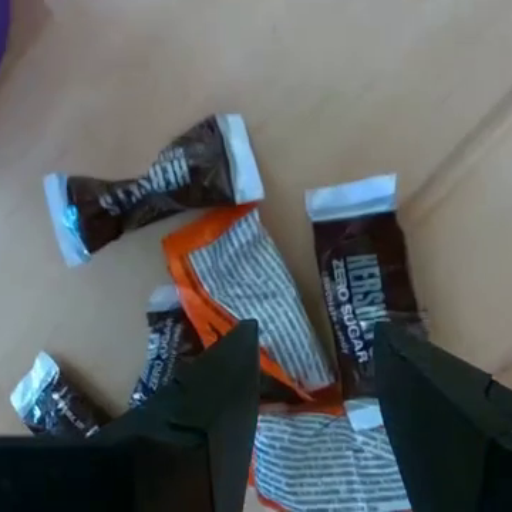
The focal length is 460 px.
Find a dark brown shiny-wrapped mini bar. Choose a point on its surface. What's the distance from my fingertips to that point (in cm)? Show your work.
Where the fingertips would meet: at (318, 341), depth: about 11.0 cm
Dark brown shiny-wrapped mini bar: at (204, 171), depth: about 14.8 cm
Forward = object depth - fingertip depth = 14.8 - 11.0 = 3.8 cm
Right of the fingertips: about -3.3 cm
Down from the fingertips: about -4.8 cm
Distance = sqrt(forward^2 + right^2 + down^2) = sqrt(3.8^2 + (-3.3)^2 + (-4.8)^2) = 7.0 cm
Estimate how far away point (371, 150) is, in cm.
14.9
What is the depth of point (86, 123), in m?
0.171
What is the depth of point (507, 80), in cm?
13.8
